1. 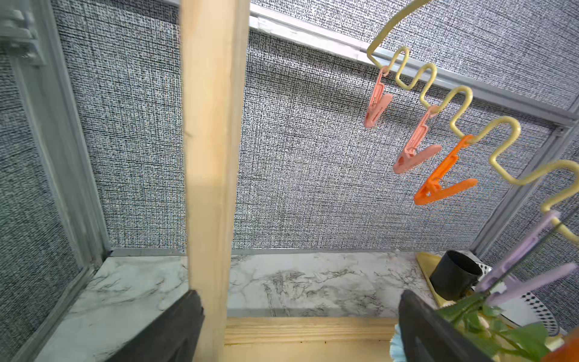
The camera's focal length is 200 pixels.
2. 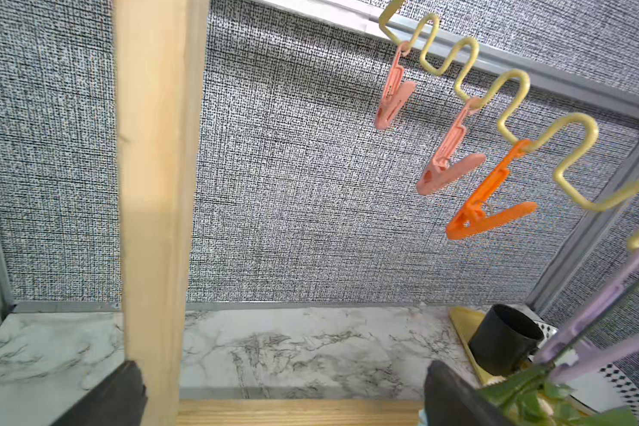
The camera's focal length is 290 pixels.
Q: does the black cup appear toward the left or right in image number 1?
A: Right
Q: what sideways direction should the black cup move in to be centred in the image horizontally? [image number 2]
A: Left
